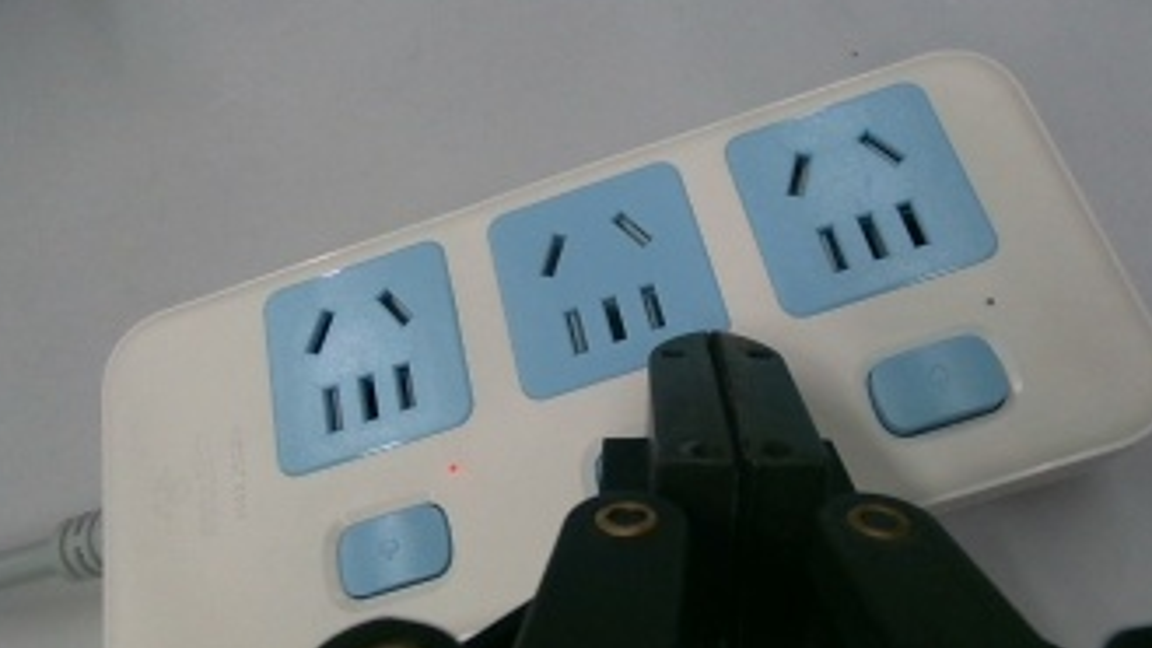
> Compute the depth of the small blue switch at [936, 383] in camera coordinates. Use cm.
10.8 centimetres
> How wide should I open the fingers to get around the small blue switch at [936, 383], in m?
0.011 metres
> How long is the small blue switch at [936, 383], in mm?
18 millimetres
